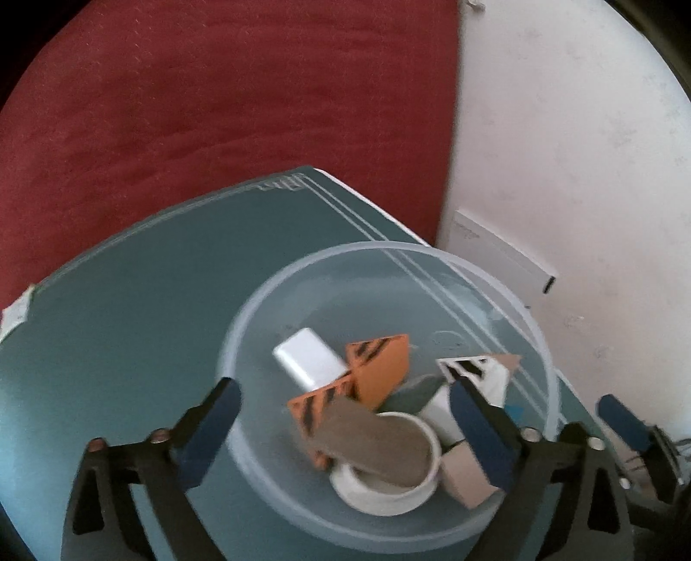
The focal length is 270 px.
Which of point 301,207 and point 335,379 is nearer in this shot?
point 335,379

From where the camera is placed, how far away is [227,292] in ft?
0.759

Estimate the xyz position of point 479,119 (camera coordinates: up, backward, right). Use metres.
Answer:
(0.532, -0.568, 0.379)

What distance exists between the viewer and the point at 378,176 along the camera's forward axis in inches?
24.09

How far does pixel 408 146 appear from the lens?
595 millimetres

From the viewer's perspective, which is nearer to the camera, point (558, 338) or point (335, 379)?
point (335, 379)

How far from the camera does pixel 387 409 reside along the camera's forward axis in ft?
0.524

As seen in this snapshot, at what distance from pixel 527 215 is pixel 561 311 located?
0.294 meters

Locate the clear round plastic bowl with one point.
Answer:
[242,328]

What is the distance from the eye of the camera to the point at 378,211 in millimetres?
333

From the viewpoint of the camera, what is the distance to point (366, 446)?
0.111 m

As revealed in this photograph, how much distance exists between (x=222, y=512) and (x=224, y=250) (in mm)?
258

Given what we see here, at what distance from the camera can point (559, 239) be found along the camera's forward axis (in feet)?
1.747

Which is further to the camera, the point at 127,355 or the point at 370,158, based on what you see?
the point at 370,158

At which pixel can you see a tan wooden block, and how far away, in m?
(466, 479), 0.112 m

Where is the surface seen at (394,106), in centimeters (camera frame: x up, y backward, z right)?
(46.5, -49.8, 10.8)

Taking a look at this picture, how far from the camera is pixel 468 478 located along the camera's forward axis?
4.42 inches

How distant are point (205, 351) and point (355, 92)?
21.91 inches

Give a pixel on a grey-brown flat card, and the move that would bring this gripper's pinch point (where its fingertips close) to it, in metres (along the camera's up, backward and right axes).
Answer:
(367, 436), offset (-0.028, 0.016, 0.009)

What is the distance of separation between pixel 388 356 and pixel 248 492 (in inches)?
4.82
